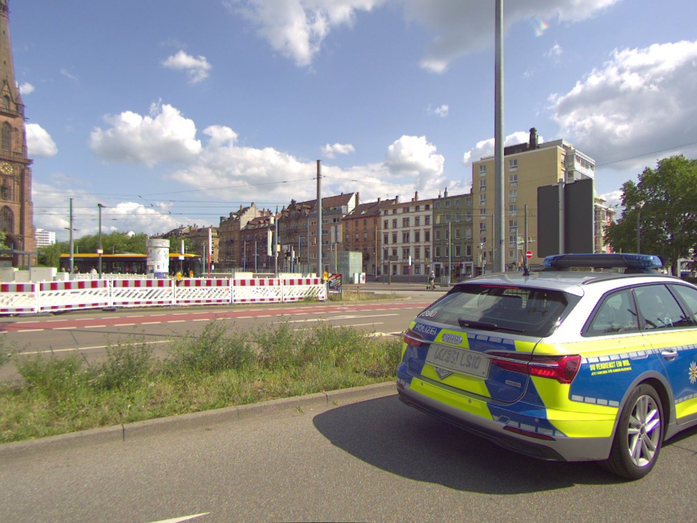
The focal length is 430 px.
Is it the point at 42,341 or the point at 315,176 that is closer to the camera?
the point at 42,341

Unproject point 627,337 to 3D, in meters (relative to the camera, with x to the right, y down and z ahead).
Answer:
(2.09, 0.55, 3.35)

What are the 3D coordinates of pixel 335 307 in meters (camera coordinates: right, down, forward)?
(-0.50, 1.61, 15.80)

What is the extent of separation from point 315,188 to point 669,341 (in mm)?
20319

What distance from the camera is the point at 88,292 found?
20897 mm

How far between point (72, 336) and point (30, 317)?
4.44m

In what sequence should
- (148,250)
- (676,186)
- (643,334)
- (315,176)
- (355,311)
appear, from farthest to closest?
1. (676,186)
2. (315,176)
3. (148,250)
4. (355,311)
5. (643,334)

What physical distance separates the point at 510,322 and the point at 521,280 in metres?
0.36

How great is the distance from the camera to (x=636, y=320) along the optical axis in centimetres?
424

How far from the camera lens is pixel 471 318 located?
348 centimetres

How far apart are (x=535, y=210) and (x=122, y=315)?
38.1 feet

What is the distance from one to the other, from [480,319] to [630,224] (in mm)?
83697

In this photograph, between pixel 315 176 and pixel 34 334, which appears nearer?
pixel 34 334

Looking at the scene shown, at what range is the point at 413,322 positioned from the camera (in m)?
3.73

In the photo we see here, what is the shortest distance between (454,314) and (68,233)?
125 feet

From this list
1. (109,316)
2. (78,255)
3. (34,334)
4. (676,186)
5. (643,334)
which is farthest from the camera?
(676,186)

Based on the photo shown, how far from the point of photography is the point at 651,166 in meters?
73.5

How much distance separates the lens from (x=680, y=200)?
223ft

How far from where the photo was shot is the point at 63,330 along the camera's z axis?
31.6 ft

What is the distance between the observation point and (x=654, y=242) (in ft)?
224

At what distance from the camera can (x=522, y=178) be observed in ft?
262

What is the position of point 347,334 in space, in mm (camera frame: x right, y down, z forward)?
(-25, 1166, 7088)

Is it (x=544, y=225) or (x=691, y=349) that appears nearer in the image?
(x=691, y=349)
